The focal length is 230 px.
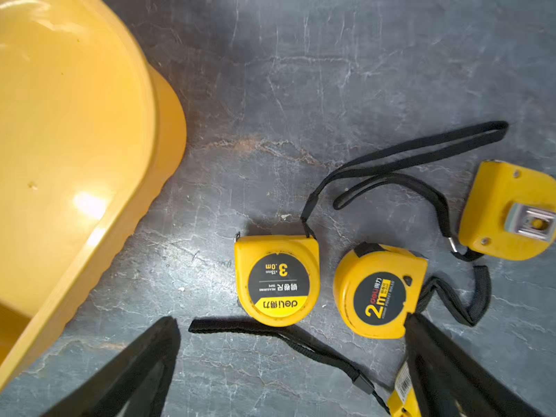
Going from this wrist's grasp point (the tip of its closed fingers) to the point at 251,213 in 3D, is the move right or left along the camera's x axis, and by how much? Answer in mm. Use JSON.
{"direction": "left", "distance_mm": 24}

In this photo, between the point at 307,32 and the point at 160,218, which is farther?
the point at 160,218

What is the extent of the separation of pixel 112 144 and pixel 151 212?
50 millimetres

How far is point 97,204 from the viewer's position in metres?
0.173

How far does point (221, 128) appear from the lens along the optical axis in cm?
16.3

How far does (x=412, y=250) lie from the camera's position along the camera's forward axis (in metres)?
0.173

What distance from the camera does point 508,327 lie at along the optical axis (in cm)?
18.1

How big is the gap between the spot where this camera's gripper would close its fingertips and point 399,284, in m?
0.092

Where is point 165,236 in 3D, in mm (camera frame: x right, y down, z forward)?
(-82, 19, 177)

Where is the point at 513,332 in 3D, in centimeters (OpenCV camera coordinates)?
(19.1, 9.4, 18.1)

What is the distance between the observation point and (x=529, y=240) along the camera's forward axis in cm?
14.7

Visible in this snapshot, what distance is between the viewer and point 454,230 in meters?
0.170

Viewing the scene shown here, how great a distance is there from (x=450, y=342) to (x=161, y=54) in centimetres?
20.5

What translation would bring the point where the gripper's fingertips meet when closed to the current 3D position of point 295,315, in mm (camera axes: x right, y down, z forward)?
(6, 16, 56)

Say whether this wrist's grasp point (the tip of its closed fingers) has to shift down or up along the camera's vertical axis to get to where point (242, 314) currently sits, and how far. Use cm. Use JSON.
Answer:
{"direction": "down", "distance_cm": 2.8}

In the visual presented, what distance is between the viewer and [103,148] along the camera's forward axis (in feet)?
0.547

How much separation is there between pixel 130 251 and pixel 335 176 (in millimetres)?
160

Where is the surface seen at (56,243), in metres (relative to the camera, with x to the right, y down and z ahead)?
(-0.161, 0.023, 0.179)

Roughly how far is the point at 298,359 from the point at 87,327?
167 millimetres

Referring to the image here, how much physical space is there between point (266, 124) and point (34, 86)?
15.5 centimetres

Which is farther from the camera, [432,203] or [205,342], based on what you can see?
[205,342]

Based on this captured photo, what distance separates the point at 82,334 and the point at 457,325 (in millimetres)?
296

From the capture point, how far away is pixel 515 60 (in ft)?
0.491

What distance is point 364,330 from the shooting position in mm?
155
